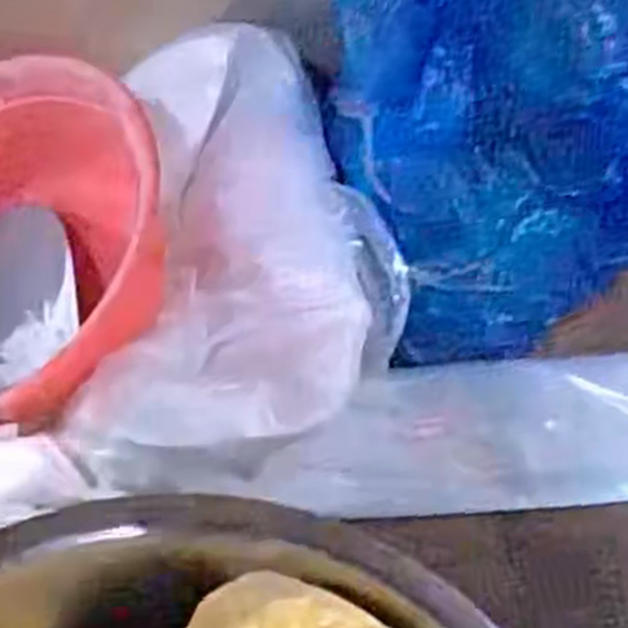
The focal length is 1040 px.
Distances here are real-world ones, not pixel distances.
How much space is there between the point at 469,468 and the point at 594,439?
4.49 inches

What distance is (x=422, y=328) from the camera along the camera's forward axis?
37.23 inches

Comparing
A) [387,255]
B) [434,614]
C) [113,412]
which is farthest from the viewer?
[387,255]

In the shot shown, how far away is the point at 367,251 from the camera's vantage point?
90.1 centimetres

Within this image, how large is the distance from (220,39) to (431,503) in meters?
0.460

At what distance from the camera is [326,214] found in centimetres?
90.6

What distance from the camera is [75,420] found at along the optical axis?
80.8 cm

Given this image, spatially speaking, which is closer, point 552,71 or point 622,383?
point 552,71

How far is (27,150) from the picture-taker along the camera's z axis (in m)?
0.954

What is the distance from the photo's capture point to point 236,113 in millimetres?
948

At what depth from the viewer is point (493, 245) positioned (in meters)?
0.904

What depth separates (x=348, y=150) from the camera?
0.911 meters

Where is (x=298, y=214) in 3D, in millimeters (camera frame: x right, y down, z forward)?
(-14, -87, 909)

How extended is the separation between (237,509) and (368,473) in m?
0.213

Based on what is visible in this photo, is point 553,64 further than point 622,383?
No

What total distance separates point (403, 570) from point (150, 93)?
0.498m

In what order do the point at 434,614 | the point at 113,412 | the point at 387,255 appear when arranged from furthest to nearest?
the point at 387,255 → the point at 113,412 → the point at 434,614

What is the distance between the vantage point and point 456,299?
3.057 ft

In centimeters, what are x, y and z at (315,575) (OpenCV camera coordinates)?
(0.1, 18.5, 73.3)

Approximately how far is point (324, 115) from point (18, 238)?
293mm

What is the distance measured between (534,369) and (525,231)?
0.456 feet

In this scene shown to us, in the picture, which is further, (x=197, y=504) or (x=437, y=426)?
(x=437, y=426)

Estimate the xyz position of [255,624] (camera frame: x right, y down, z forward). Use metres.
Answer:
(-0.038, 0.203, 0.675)
